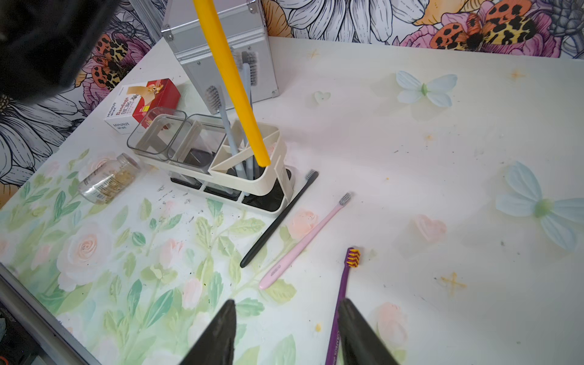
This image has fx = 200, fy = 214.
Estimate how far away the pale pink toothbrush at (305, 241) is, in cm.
28.5
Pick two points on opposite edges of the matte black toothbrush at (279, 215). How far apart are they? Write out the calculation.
True size ≈ 18.4 cm
Opposite edges: (240, 266), (315, 170)
Size in the image = √((315 − 240)² + (266 − 170)²) = 122 px
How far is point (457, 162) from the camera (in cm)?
31.8
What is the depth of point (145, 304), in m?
0.31
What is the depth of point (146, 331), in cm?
29.3
